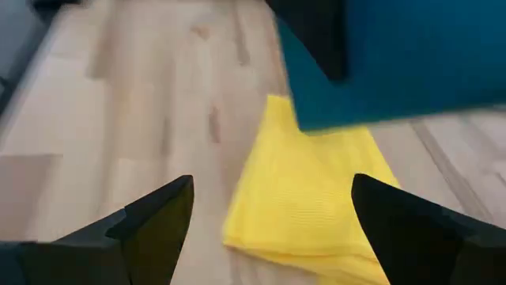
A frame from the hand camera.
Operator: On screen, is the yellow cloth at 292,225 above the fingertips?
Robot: No
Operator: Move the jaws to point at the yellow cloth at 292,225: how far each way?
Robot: Right by 21mm, then down by 70mm
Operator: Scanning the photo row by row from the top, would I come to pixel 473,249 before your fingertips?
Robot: No
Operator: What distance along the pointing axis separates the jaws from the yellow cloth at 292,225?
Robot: 64mm
